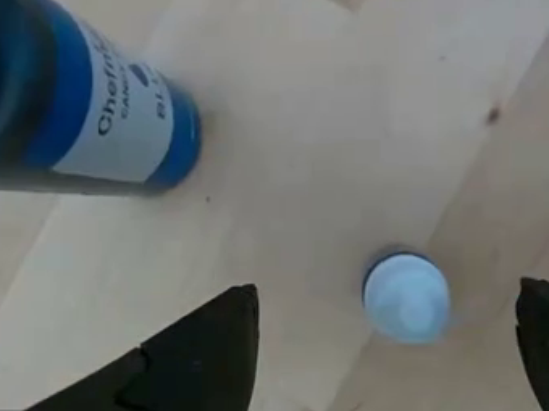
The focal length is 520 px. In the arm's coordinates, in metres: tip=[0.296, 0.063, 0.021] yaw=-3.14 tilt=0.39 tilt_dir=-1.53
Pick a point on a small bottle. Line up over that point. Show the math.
Small bottle: at (404, 286)
Spot straight below the gripper: (380, 289)
Error right in the picture ≈ 0.005 m
Error up in the picture ≈ 0.001 m
Picture right, in the arm's axes = (cos(yaw), sin(yaw)) = (cos(-3.14), sin(-3.14)) = (-1.000, -0.002)
Picture up, in the arm's axes = (-sin(yaw), cos(yaw)) = (0.002, -1.000)
Move = error right × picture right + error up × picture up = 0.005 × (-1.000, -0.002) + 0.001 × (0.002, -1.000) = (-0.005, -0.001) m
Goal = tip + move = (0.296, 0.063) + (-0.005, -0.001) = (0.291, 0.062) m
Distance to move = √((-0.005)² + (-0.001)²) = 0.005 m
Lined up before the move (within 0.02 m)? 0.005 < 0.02, so yes
